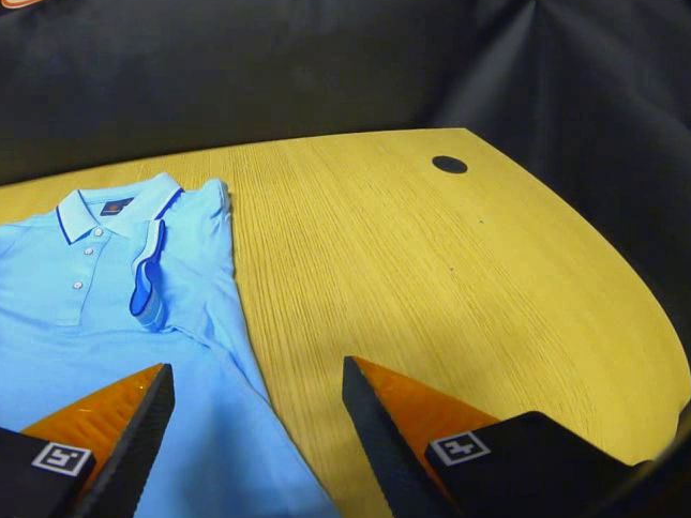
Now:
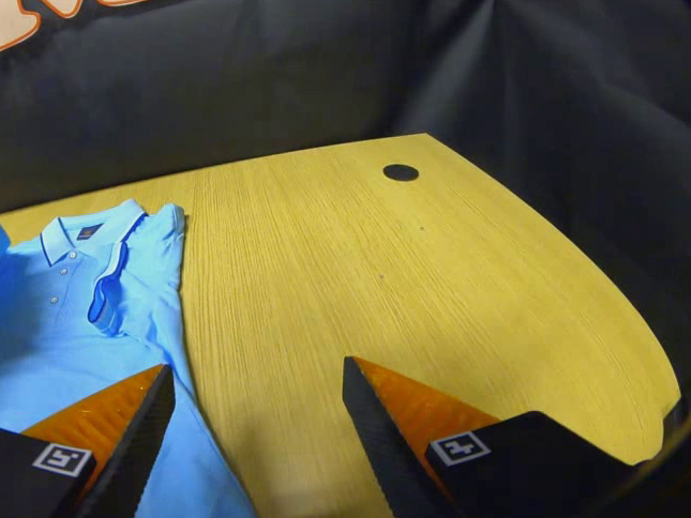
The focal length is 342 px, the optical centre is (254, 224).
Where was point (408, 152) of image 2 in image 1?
[453, 145]
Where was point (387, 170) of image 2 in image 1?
[436, 161]
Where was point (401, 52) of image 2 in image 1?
[450, 45]
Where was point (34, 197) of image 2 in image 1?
[51, 167]
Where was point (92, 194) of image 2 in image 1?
[114, 166]
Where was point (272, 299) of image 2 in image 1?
[343, 290]
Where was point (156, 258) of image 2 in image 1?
[203, 239]
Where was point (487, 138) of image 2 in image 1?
[519, 139]
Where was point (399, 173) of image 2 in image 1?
[448, 165]
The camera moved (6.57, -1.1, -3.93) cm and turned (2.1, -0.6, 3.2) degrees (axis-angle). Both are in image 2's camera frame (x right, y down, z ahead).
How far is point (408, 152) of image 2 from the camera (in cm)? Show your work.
In image 1: (453, 145)
Lens distortion: too large to triangulate
Estimated depth ≈ 53.1 cm
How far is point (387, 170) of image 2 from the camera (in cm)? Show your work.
In image 1: (436, 161)
Lens distortion: too large to triangulate
Estimated depth ≈ 48.6 cm
